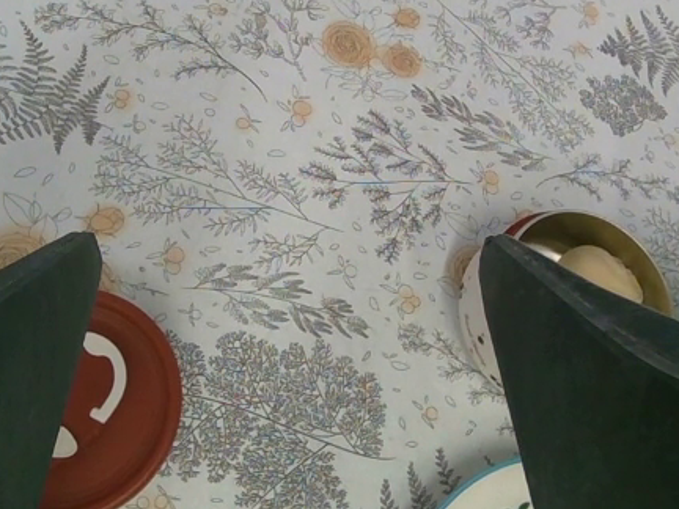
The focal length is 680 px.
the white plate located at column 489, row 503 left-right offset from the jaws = Right: 0.105 meters
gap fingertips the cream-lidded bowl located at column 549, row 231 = 0.302 meters
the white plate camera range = 0.366 meters
